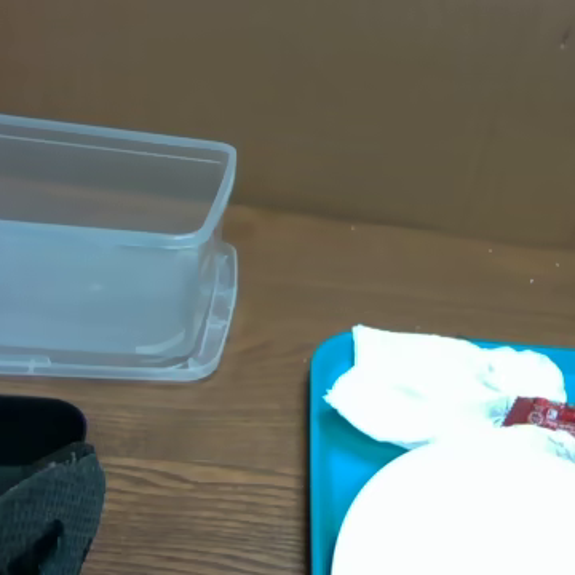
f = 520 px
fingertip approach distance the teal rectangular serving tray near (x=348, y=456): 16.0 centimetres
